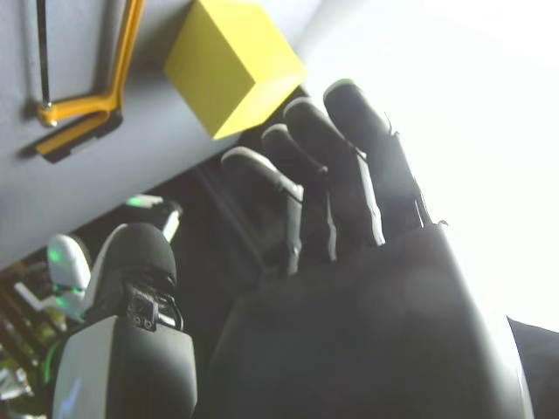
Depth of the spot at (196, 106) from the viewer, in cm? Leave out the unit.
34.8
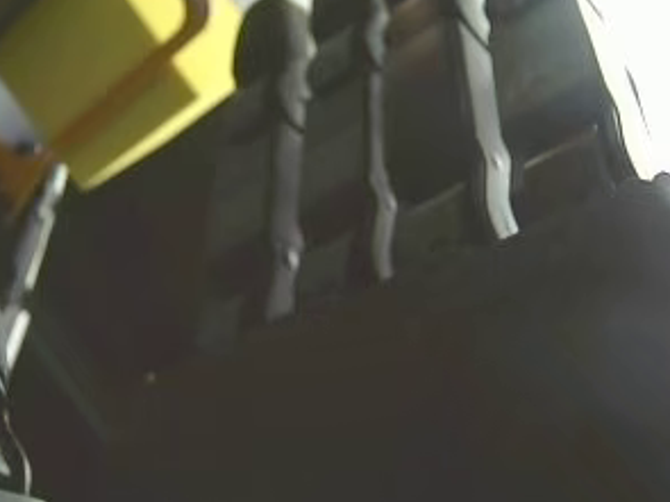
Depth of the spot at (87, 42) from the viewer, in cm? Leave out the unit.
40.0
